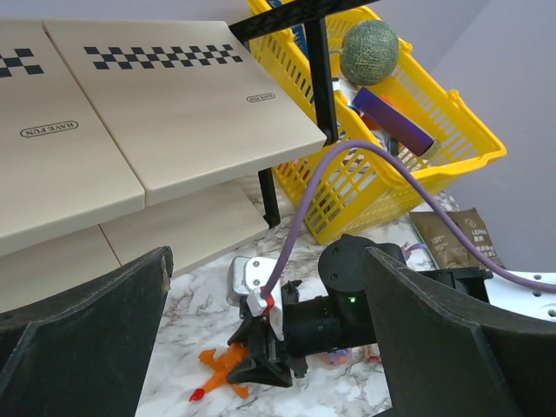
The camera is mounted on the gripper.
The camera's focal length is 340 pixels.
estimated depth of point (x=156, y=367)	16.3 inches
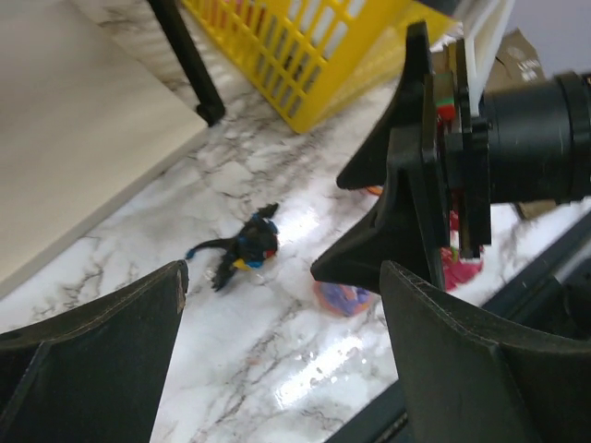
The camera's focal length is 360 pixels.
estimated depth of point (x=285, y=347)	13.1 inches
